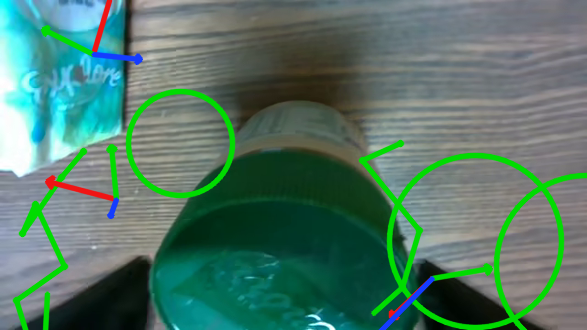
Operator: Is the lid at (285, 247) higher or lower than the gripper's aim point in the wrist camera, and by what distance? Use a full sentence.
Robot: Viewed through the wrist-mounted camera, the lid at (285, 247) is displaced vertically from the gripper's boresight by 29 mm up.
